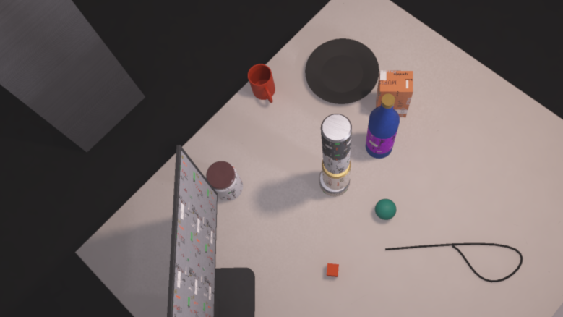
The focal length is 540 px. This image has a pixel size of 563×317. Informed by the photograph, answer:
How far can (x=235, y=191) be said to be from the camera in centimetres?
146.6

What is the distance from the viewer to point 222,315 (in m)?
1.403

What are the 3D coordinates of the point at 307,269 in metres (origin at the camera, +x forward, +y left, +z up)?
(1.431, -0.069, -0.293)

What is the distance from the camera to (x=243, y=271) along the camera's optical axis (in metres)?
1.436

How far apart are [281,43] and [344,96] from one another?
122.7 cm

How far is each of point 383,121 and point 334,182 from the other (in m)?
0.205

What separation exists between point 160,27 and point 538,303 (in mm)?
2204

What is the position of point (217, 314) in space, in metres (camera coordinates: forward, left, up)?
(1.373, 0.163, -0.395)

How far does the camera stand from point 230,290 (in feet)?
4.668

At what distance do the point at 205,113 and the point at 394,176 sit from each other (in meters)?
1.353

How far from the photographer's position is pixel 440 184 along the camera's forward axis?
57.91 inches

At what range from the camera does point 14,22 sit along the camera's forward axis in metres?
1.829

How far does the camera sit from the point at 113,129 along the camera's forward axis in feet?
8.700

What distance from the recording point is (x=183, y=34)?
110.04 inches

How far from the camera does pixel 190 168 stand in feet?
3.727

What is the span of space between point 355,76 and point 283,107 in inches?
9.16

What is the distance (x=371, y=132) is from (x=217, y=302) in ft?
1.913

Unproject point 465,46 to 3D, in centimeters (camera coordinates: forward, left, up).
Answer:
(261.4, -88.6, 53.9)
